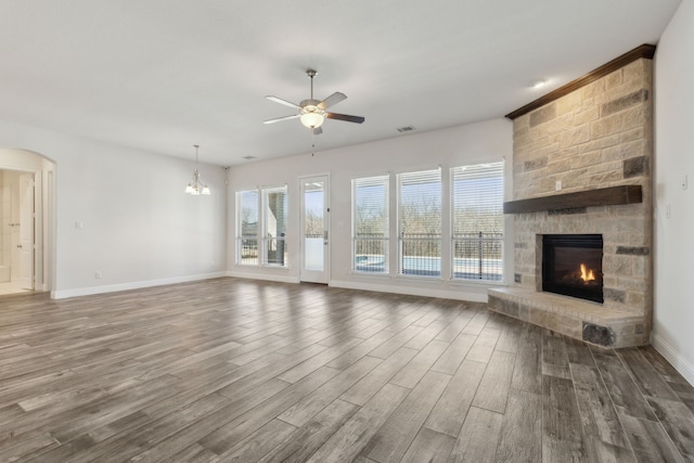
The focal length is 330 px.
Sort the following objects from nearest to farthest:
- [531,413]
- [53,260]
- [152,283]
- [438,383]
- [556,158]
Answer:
[531,413] < [438,383] < [556,158] < [53,260] < [152,283]

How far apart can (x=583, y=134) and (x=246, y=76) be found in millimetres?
3998

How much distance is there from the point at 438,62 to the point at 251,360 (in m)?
3.47

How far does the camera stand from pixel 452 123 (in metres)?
5.35

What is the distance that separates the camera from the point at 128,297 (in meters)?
5.82

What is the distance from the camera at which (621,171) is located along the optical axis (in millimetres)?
3496

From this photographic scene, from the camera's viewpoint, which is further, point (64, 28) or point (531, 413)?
point (64, 28)

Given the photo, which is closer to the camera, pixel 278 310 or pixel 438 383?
pixel 438 383

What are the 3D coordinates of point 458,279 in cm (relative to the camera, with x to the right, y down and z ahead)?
(186, 80, 551)

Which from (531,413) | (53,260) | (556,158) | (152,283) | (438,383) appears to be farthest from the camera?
(152,283)

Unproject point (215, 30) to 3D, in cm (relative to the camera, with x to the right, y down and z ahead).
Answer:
(-116, -176, 288)

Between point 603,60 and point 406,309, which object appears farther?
point 406,309

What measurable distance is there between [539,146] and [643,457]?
386 cm

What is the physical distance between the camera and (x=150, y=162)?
710 cm

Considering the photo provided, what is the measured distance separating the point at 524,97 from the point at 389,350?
3.70 m

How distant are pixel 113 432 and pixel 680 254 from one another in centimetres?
429

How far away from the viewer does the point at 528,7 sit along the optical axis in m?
2.62

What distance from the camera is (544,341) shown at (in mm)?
3383

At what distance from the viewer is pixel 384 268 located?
6.32 metres

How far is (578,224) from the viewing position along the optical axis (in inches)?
157

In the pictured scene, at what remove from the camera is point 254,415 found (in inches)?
79.4

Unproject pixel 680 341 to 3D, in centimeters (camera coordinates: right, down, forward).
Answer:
(271, 89, 267)

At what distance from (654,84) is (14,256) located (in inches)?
456
